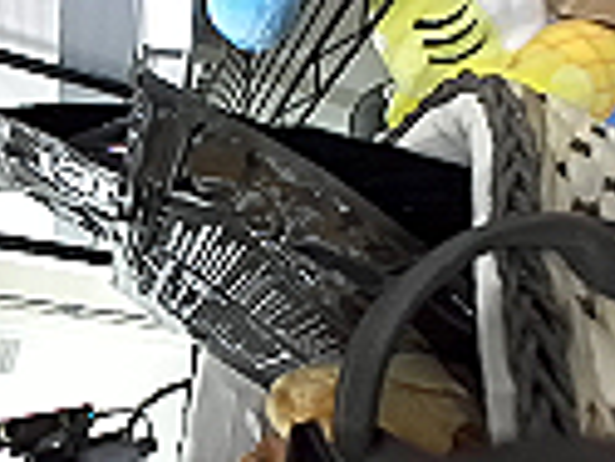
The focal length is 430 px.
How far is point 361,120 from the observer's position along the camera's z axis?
89.4 cm

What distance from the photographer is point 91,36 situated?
0.670 meters

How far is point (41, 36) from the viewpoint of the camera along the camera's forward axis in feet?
2.221

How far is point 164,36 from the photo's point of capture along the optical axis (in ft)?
2.239

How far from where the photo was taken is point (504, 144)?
0.155 metres

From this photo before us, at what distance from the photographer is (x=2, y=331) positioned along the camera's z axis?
6.769 ft

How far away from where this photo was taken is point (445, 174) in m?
0.186
